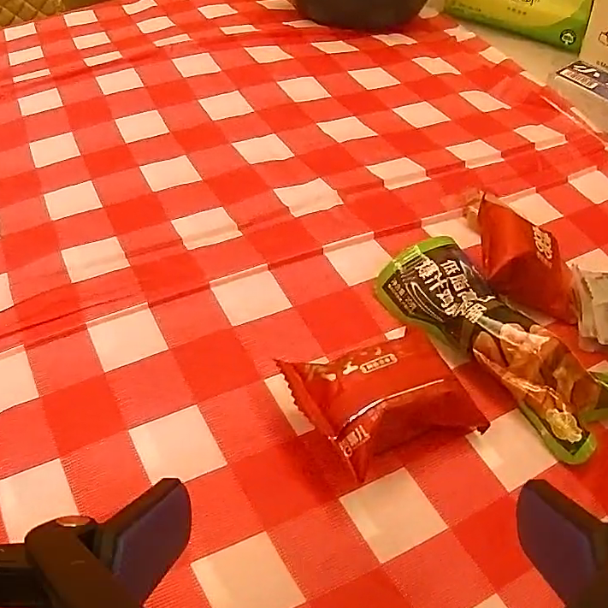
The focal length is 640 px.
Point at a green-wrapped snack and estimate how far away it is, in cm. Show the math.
Pixel: (431, 285)
Opposite edges: (394, 257), (591, 419)
Size in the image = √((591 - 394)² + (419 - 257)²) = 255 px
Actual size ≈ 10.7 cm
Distance = focal length × actual size / size in the image = 640 × 10.7 / 255 = 26.9 cm
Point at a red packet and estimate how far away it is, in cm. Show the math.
Pixel: (374, 397)
Opposite edges: (313, 424), (448, 366)
Size in the image = √((448 - 313)² + (424 - 366)²) = 147 px
Actual size ≈ 5.3 cm
Distance = focal length × actual size / size in the image = 640 × 5.3 / 147 = 23.1 cm
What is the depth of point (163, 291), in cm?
26.7
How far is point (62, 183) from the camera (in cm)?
31.3
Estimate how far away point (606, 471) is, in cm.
23.2
